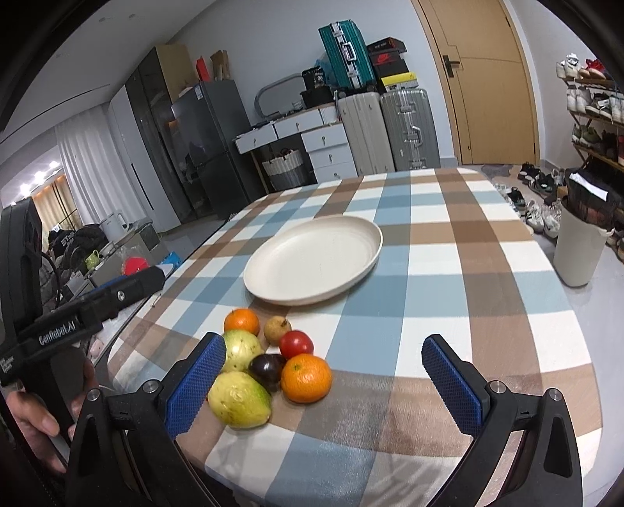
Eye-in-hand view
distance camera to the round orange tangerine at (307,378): 0.17 m
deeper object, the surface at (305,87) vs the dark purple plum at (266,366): the surface at (305,87)
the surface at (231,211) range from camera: 2.33 m
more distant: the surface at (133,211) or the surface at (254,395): the surface at (133,211)
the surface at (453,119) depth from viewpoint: 1.62 m
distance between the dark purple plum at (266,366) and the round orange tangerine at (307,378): 0.03 m
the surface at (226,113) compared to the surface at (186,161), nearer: the surface at (226,113)
